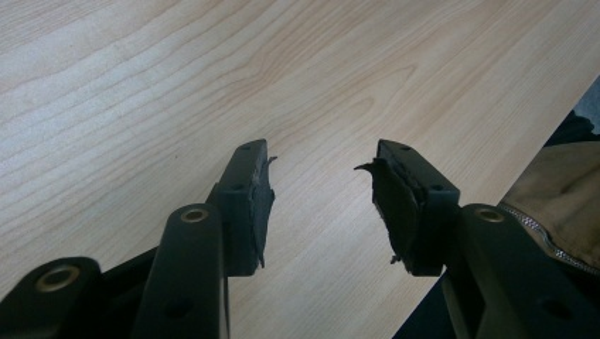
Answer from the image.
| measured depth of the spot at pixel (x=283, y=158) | 19 centimeters |
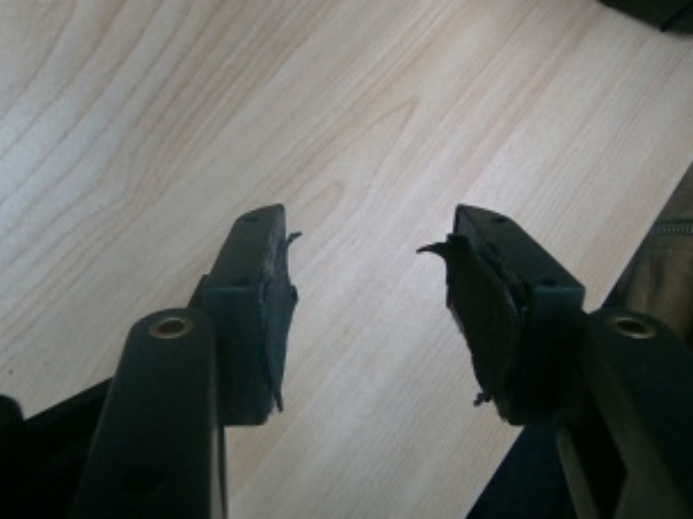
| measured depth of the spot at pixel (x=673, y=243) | 27 centimeters |
